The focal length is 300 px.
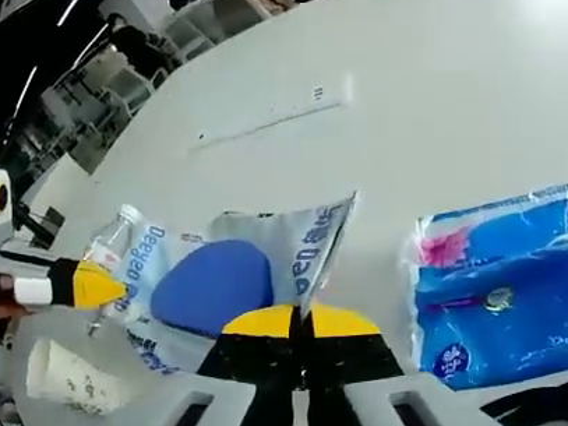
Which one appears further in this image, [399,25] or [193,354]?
[399,25]

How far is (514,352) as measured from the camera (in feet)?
0.333

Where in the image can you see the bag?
[313, 238]

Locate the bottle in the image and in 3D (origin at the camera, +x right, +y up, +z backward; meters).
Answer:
(110, 245), at (-0.203, -0.044, -0.303)

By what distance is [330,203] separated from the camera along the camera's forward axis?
0.758 ft

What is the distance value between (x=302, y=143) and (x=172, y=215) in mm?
180

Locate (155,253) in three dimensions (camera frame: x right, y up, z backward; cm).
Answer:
(-11.3, -3.9, -24.2)

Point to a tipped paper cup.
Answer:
[76, 377]

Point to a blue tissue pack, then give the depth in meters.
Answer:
(522, 287), 0.109 meters

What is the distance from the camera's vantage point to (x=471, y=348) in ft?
0.381

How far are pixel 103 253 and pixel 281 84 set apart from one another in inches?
13.31

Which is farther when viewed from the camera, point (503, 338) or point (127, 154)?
point (127, 154)

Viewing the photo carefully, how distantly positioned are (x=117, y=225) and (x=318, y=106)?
0.284 meters

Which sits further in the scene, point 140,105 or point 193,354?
point 140,105

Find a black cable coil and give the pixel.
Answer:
(564, 412)

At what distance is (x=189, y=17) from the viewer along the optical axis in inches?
52.35

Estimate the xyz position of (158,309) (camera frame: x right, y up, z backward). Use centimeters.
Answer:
(-9.1, -7.3, -19.4)

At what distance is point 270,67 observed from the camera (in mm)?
477

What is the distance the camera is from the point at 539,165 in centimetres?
14.5

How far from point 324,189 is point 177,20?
2918mm

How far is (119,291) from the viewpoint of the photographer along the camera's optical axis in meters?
0.207

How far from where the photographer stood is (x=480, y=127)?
0.623 feet
